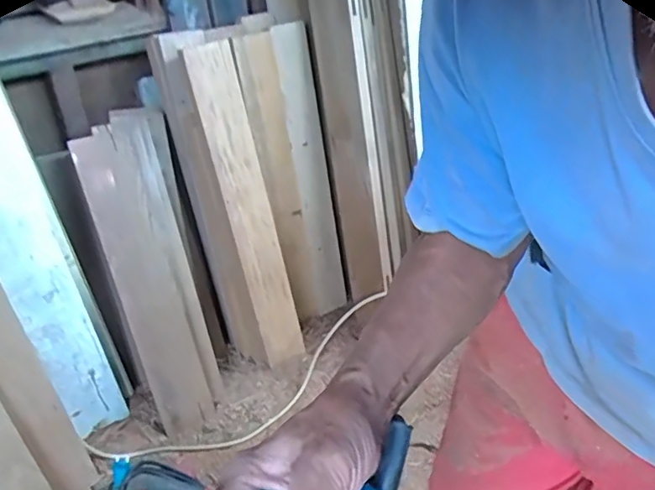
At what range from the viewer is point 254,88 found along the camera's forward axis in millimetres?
1340

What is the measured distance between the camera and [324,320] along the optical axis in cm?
159.0

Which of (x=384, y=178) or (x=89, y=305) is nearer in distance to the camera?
(x=89, y=305)

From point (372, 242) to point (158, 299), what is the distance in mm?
538

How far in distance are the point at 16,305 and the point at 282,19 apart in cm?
92.8

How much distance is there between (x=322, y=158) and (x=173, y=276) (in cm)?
50.2

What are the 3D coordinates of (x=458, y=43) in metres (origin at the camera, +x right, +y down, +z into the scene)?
(0.069, -0.106, 0.297)

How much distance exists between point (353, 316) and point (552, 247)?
3.513ft

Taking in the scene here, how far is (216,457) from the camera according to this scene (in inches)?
48.00

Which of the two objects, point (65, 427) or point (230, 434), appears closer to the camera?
point (65, 427)

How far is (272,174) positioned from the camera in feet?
4.62

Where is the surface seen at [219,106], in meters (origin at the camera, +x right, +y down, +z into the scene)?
(-0.242, -0.310, 1.263)

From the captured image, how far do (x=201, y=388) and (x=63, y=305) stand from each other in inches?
14.31

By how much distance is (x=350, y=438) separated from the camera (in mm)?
329

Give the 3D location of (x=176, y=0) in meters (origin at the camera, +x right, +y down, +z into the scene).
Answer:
(-0.401, -0.651, 1.498)

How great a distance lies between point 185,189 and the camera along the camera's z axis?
57.45 inches

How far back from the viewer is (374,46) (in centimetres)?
131.7

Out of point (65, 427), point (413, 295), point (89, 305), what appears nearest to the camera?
point (413, 295)

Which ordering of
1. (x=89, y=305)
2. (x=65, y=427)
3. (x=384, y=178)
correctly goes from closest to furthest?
(x=65, y=427) → (x=89, y=305) → (x=384, y=178)

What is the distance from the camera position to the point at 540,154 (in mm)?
312

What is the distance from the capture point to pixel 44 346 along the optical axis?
45.57 inches

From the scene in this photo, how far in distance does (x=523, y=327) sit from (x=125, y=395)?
1054 mm

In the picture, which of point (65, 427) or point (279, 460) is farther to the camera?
point (65, 427)
